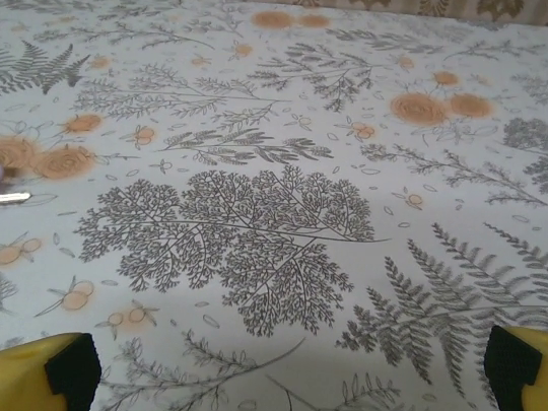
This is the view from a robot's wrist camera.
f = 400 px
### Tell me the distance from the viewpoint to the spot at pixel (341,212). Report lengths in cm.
21.9 cm.

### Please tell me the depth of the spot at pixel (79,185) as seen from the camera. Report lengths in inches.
9.1 in.

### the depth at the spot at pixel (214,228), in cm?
21.0 cm.

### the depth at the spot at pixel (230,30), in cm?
36.5 cm.

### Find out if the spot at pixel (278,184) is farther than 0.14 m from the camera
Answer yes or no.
Yes.

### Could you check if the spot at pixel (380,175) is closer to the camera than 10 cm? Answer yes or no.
No.

